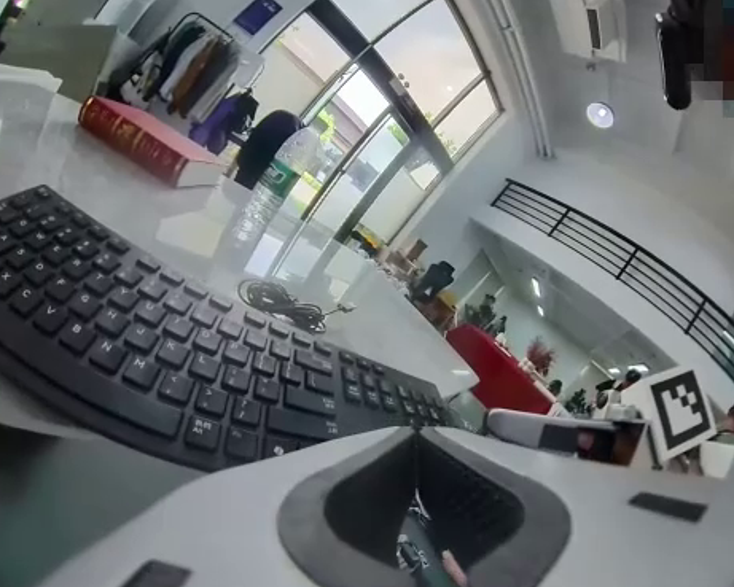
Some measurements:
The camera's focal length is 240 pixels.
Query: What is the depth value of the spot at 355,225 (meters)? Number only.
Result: 3.89
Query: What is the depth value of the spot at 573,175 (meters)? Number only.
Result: 3.32
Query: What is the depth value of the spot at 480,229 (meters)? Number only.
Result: 4.59
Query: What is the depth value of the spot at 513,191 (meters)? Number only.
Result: 4.06
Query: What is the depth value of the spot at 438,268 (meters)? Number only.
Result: 3.71
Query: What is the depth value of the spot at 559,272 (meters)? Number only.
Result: 3.17
